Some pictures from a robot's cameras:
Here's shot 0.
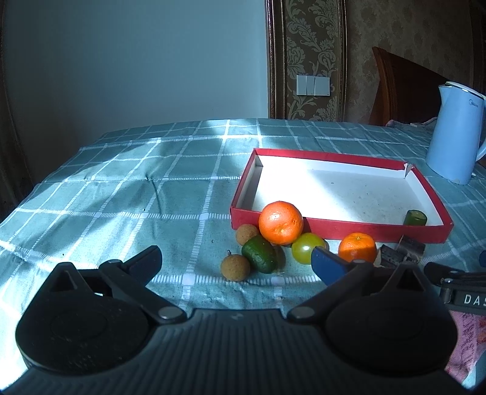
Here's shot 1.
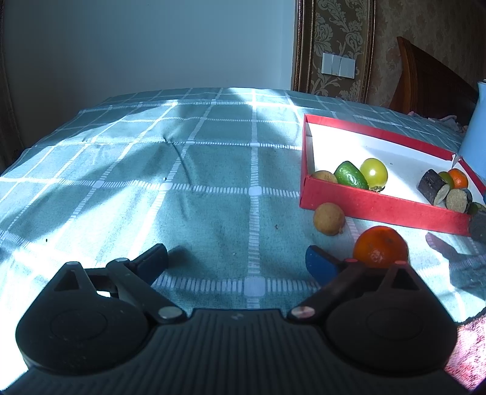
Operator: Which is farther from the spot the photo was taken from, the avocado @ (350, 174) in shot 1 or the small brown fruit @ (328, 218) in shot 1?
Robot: the avocado
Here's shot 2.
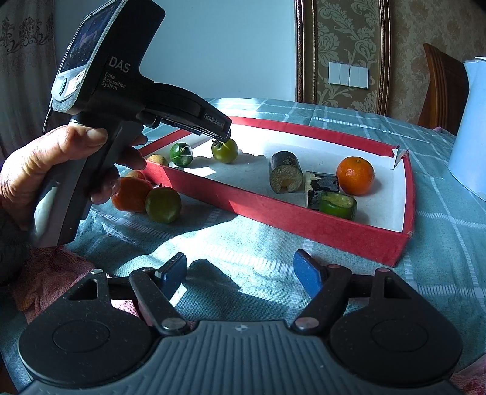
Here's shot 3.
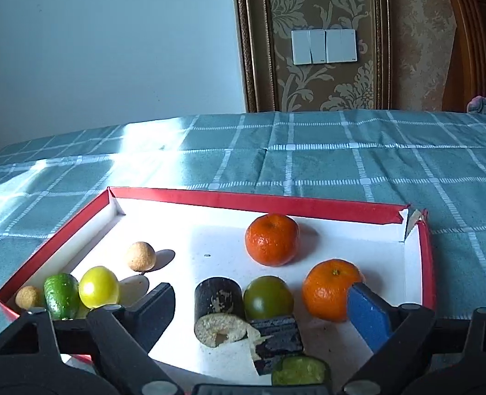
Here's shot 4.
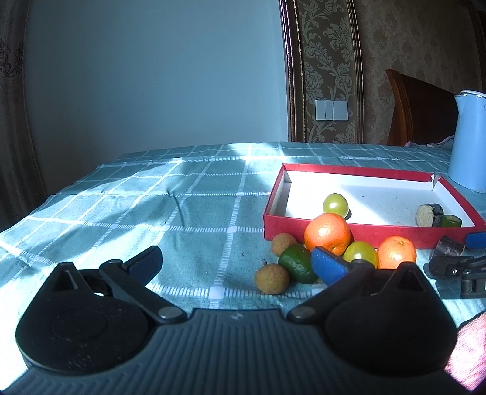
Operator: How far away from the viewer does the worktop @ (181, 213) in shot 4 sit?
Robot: approximately 13.0 inches
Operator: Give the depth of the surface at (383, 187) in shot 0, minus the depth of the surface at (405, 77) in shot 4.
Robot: -21.4 inches
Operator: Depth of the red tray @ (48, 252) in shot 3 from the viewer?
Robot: approximately 11.3 inches
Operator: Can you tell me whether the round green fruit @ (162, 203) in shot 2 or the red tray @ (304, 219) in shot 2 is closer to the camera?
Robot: the red tray
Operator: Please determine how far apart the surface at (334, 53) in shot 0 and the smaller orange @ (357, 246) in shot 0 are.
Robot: approximately 38.3 inches
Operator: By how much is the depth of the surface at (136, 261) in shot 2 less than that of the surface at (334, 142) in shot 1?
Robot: 5.9 inches
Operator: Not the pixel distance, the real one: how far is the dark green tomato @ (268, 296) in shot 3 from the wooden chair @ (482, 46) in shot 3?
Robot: approximately 39.7 inches
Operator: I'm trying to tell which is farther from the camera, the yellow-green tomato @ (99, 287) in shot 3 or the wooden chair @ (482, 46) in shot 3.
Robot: the wooden chair
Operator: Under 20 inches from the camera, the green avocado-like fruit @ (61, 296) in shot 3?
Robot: yes
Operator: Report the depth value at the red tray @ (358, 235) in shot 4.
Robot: approximately 8.2 inches
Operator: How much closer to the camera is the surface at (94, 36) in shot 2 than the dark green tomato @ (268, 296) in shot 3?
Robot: 5.1 inches
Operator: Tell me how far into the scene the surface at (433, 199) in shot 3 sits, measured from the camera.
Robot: approximately 13.3 inches
